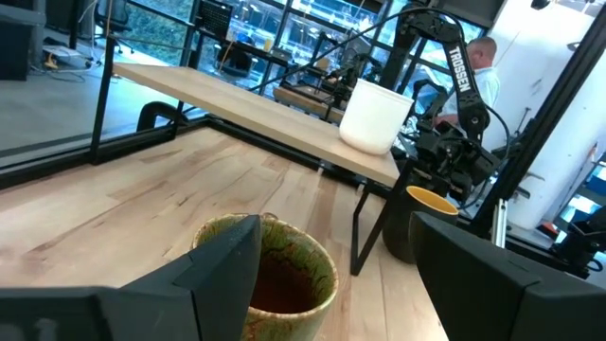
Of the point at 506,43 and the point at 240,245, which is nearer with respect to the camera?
the point at 240,245

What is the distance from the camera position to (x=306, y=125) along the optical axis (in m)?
0.474

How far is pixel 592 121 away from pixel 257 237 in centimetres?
459.2

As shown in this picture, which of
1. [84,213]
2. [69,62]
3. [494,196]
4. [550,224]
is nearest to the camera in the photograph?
[84,213]

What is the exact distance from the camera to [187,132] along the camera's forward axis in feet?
2.248

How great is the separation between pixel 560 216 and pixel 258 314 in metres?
4.709

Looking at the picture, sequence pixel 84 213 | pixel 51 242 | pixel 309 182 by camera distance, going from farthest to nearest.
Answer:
pixel 309 182 > pixel 84 213 > pixel 51 242

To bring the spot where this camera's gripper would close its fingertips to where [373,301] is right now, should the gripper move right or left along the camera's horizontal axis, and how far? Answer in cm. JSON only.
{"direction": "right", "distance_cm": 7.5}

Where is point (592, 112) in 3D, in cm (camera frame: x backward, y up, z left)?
(-333.4, 67.1, -314.1)

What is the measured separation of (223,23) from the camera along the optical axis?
332.8 centimetres

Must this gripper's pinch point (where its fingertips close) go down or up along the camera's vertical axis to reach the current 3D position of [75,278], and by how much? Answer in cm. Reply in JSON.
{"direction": "down", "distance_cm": 7.3}

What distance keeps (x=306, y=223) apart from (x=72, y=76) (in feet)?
12.404

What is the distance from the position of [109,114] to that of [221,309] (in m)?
3.105

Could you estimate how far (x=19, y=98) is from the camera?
232.3 cm

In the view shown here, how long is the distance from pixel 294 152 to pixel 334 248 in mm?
352

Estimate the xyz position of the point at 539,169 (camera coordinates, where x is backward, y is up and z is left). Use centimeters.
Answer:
(-359.8, 5.1, -276.3)

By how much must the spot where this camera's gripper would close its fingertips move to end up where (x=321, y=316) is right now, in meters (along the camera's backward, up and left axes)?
(-0.071, -0.066, 0.001)

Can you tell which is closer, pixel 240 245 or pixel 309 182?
pixel 240 245

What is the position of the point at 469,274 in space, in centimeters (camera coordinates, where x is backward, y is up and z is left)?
(-7.2, -2.4, -3.8)

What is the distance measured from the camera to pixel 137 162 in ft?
1.586

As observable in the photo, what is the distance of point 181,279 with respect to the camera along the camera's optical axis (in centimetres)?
6.1

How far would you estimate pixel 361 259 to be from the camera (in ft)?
1.343

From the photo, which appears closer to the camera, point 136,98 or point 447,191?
point 447,191

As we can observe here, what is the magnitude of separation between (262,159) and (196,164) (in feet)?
0.571

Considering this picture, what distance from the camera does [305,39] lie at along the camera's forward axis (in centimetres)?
346.5

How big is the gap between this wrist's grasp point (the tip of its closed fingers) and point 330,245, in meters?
0.373

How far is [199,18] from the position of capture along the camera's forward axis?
333.8cm
